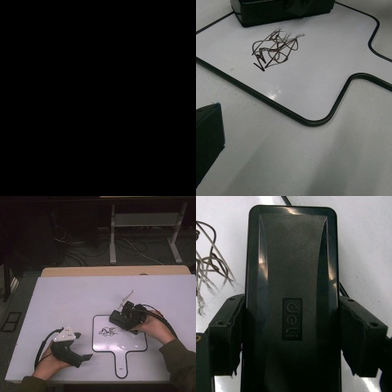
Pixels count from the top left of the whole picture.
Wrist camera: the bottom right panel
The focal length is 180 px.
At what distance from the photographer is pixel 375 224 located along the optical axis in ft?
0.480

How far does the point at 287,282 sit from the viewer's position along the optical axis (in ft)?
0.260

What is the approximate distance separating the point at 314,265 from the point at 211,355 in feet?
0.182

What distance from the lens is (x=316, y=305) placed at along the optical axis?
7.9 cm

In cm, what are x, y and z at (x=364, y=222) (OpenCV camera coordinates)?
(5.4, -5.5, 14.5)

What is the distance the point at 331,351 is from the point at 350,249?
0.088 metres

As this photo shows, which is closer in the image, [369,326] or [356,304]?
[369,326]

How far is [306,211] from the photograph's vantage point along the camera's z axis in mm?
86

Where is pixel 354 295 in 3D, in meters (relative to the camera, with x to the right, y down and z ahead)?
(0.043, 0.001, 0.134)

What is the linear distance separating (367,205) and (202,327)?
0.503 feet

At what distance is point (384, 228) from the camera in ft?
0.483

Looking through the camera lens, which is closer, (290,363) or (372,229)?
(290,363)

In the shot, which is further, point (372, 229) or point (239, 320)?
point (372, 229)

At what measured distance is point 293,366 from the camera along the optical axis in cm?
7.4

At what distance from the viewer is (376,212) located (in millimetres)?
148

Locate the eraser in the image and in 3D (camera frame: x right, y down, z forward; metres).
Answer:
(290, 257), at (-0.002, -0.016, 0.081)

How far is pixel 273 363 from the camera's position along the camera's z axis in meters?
0.073

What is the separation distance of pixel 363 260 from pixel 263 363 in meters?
0.107
